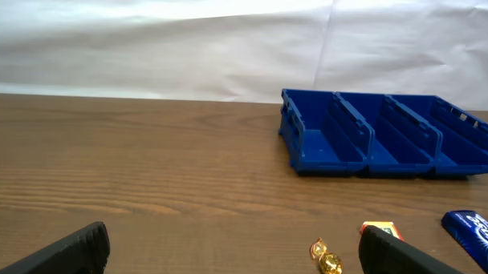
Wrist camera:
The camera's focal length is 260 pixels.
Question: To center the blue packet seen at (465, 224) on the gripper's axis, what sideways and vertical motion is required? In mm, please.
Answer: It's 257 mm right and 137 mm down in the gripper's frame.

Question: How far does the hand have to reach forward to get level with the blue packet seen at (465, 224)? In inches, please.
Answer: Estimated 6.6 in.

